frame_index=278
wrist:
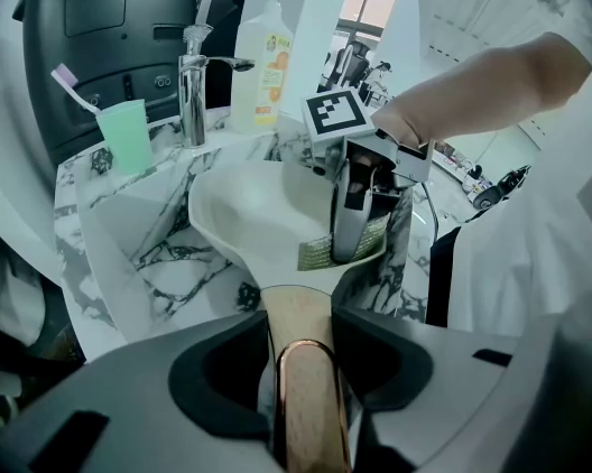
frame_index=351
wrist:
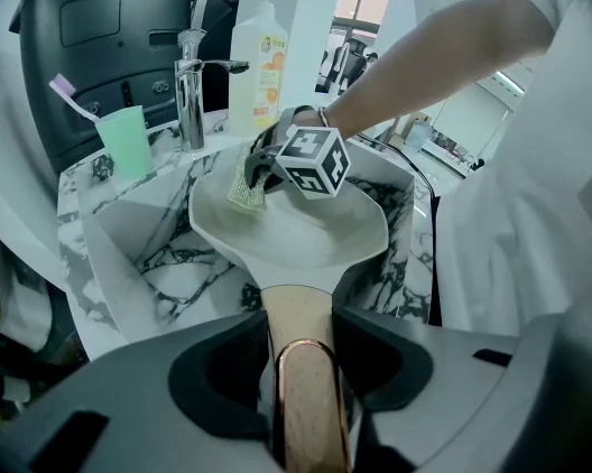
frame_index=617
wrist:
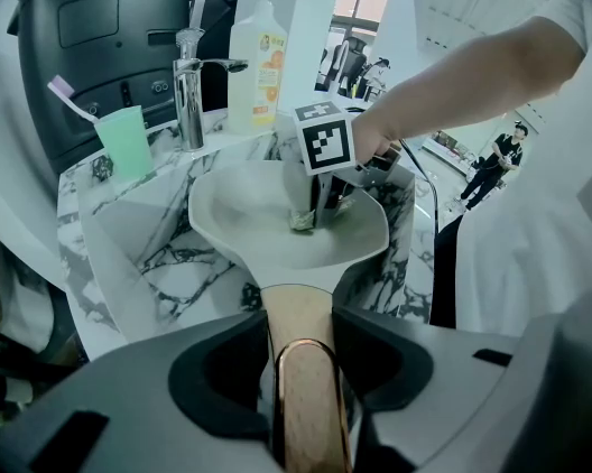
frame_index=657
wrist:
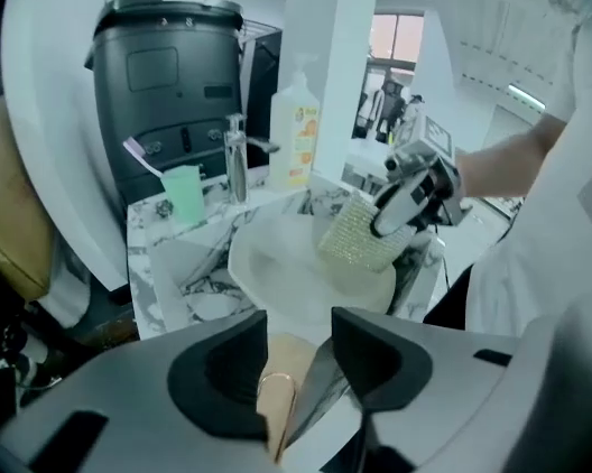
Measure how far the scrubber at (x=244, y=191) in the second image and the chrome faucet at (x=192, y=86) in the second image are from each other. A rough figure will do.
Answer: I'd say 20 centimeters.
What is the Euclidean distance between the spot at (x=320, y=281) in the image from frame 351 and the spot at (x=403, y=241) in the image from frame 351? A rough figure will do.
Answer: I'd say 11 centimeters.
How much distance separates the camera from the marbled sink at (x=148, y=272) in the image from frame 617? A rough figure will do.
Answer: It's about 24 centimeters away.
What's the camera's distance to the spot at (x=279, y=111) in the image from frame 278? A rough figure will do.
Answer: The depth is 35 centimeters.
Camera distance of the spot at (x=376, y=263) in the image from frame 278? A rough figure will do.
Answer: The camera is 22 centimeters from the spot at (x=376, y=263) in the image from frame 278.
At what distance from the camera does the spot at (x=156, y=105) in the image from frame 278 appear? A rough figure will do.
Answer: About 37 centimeters from the camera.
